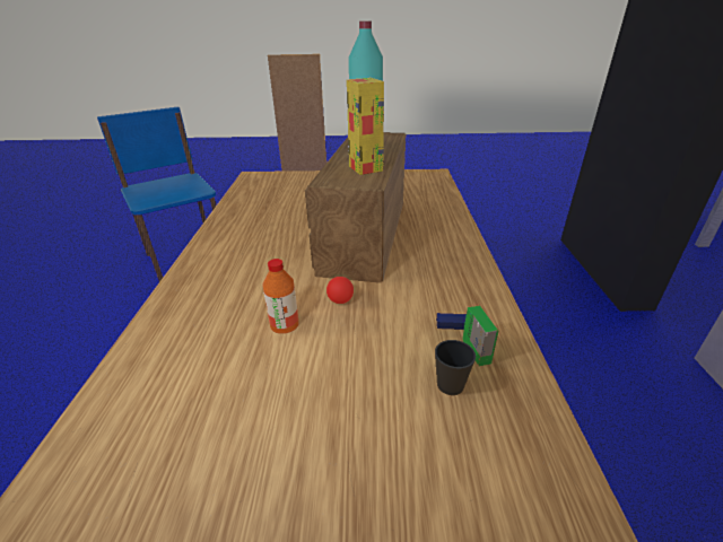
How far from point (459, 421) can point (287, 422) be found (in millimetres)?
287

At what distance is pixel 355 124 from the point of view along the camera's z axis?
36.99 inches

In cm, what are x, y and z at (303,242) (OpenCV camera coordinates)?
(-17.2, -8.5, 121.0)

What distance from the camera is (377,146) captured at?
0.965 m

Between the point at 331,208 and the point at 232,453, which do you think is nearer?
the point at 232,453

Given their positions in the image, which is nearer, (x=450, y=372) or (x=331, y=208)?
(x=450, y=372)

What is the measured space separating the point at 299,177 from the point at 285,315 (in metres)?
0.950

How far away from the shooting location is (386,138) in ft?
4.108

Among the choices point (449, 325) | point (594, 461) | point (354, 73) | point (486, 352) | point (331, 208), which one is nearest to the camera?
point (594, 461)

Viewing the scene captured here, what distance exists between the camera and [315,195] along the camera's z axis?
0.929m

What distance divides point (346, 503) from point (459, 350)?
314 millimetres

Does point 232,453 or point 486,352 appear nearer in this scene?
point 232,453

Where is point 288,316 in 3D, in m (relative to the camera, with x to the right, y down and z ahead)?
(-0.152, 0.096, 0.853)

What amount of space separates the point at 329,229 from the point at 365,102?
0.296 metres

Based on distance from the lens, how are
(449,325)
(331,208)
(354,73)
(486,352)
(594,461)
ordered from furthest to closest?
(354,73) → (331,208) → (449,325) → (486,352) → (594,461)

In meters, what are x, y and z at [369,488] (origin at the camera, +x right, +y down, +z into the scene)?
(0.012, 0.314, 0.590)

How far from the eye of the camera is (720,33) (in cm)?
146.2

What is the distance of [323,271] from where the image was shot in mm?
1040

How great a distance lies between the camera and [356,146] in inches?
37.91

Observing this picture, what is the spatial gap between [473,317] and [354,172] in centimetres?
46.3

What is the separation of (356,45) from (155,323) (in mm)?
809

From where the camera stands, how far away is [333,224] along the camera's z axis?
960 mm

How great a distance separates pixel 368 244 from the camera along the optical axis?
972 mm
